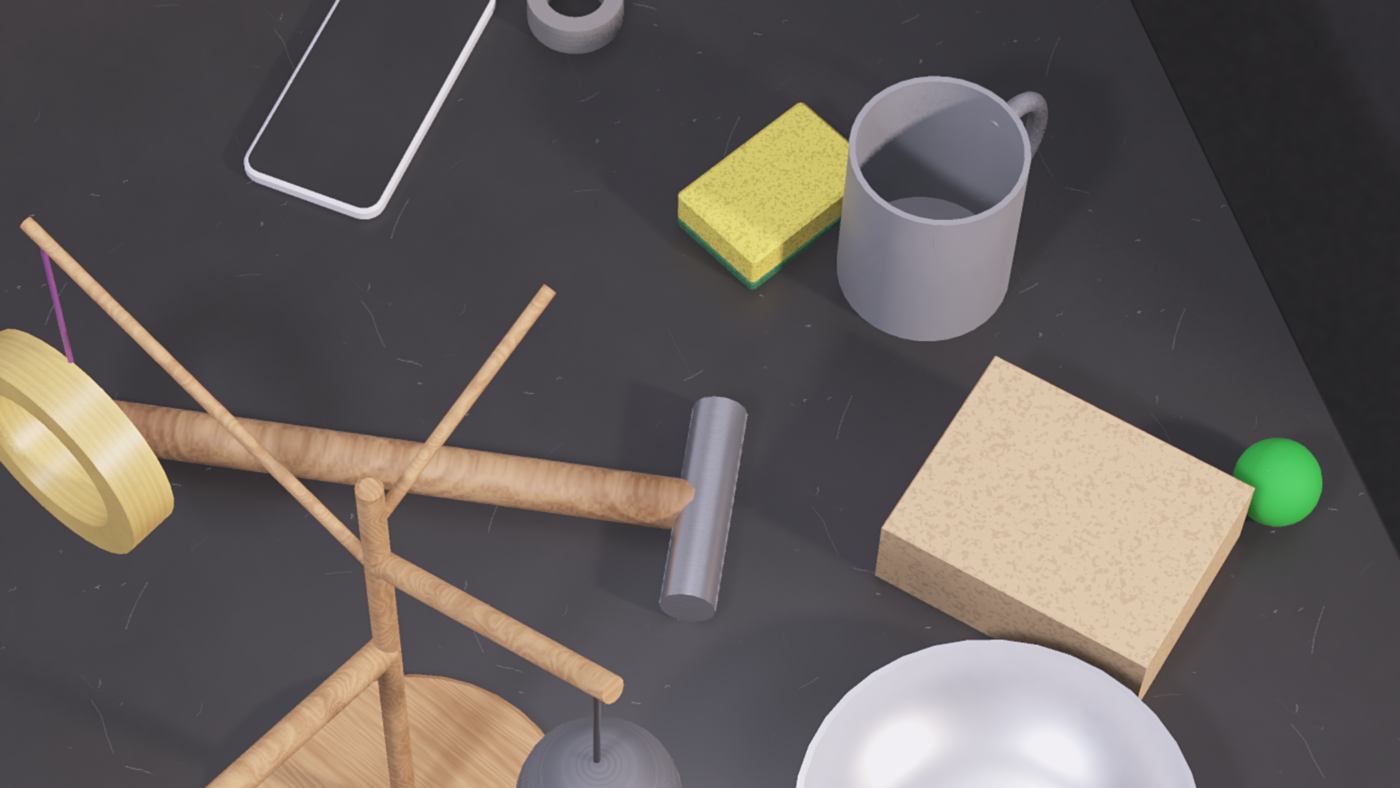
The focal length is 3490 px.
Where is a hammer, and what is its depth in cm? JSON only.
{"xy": [507, 480], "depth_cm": 167.4}
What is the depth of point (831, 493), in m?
1.702
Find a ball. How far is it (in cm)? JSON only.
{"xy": [1280, 481], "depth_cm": 166.5}
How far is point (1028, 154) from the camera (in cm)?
168.4
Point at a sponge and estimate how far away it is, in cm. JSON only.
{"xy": [769, 196], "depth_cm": 175.9}
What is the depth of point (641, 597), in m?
1.670
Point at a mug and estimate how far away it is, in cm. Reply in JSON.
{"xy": [934, 176], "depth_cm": 177.3}
